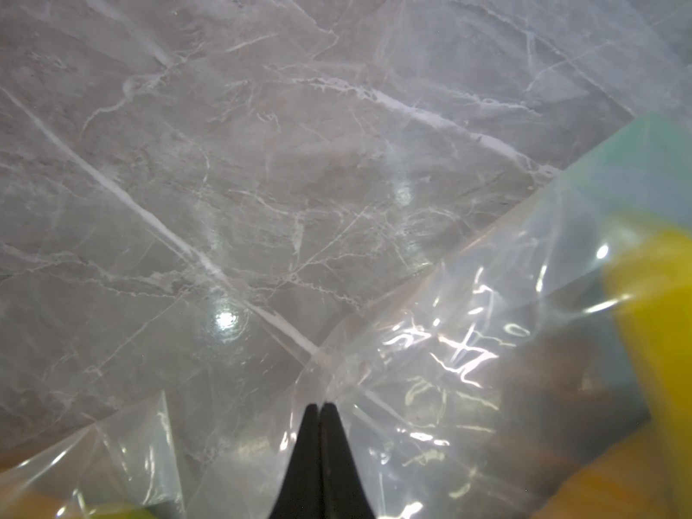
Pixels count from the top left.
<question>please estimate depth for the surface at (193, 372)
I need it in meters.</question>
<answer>about 0.138 meters</answer>
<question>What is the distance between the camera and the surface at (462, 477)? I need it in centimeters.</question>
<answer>about 13.6 centimeters</answer>
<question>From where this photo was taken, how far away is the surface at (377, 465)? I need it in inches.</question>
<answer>about 5.4 inches</answer>
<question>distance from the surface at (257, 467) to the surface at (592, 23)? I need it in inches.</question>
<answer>about 10.3 inches</answer>
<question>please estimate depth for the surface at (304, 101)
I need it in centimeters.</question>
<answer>about 15.0 centimeters</answer>
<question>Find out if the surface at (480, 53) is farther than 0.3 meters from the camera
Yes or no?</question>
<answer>no</answer>
